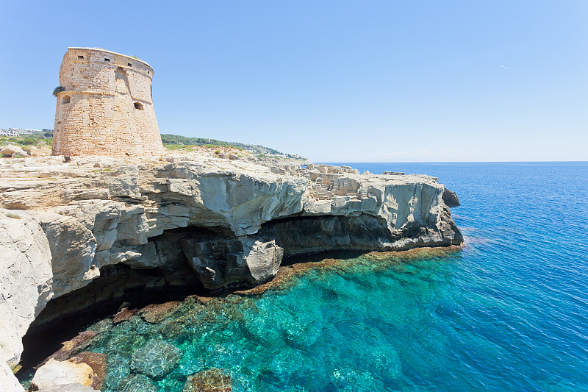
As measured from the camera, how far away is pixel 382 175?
27266 mm

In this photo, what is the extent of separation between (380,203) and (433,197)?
22.3 ft

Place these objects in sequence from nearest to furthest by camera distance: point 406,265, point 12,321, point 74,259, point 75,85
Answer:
1. point 12,321
2. point 74,259
3. point 75,85
4. point 406,265

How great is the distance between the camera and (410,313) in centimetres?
1527

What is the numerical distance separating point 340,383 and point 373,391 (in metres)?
1.35

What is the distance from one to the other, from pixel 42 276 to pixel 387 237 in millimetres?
23184

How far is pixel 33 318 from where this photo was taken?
717 centimetres

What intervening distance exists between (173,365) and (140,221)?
23.7 feet

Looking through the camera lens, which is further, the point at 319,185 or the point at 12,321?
the point at 319,185

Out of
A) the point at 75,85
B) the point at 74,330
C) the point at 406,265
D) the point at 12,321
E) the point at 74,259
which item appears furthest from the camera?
the point at 406,265

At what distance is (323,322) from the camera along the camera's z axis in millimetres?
14328

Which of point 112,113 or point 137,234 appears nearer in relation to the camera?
point 137,234

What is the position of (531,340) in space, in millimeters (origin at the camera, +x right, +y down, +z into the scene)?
(12630, 7715, 13172)

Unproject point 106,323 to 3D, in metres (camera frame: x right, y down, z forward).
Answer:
(-10.11, 6.92, 13.37)

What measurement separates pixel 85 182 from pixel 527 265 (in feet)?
104

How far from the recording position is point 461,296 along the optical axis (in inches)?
669

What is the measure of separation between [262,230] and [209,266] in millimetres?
4513

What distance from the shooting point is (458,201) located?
4212cm

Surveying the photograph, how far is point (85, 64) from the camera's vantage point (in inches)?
594

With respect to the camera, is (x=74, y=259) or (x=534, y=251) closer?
(x=74, y=259)

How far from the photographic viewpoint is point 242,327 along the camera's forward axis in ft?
44.1

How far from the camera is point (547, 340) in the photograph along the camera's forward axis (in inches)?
518

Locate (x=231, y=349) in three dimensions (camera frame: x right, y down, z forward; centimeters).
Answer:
(-306, 748, 1203)
